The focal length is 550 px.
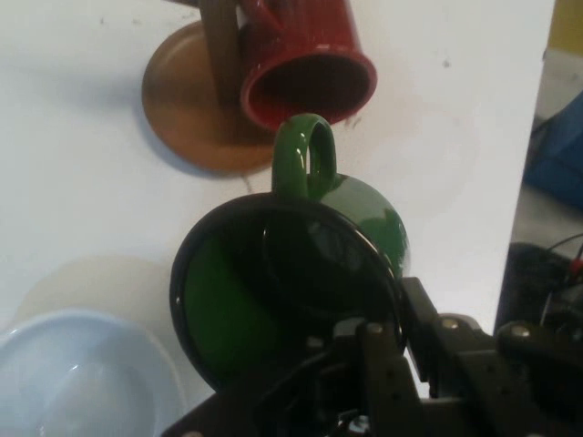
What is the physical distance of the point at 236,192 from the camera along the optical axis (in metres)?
0.461

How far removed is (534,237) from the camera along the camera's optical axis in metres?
1.002

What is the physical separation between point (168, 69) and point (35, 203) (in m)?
0.155

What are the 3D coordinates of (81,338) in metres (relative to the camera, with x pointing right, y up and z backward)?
(-0.148, -0.085, -0.391)

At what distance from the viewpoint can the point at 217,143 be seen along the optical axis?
0.456 metres

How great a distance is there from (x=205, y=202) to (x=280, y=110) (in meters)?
0.098

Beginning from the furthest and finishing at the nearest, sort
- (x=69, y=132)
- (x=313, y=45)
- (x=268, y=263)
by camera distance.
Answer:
1. (x=69, y=132)
2. (x=313, y=45)
3. (x=268, y=263)

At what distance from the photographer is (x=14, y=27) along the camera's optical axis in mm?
497

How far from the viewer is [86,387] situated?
40.4 cm

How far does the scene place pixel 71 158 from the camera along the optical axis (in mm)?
463

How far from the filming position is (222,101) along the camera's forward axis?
0.456 m

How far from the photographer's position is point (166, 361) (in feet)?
1.209

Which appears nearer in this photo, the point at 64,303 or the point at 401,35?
the point at 64,303

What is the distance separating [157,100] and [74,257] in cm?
14.5

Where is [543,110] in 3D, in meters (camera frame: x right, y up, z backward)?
(0.500, 0.214, -1.108)

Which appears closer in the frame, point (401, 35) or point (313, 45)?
point (313, 45)

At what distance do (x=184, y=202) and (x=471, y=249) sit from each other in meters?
0.239
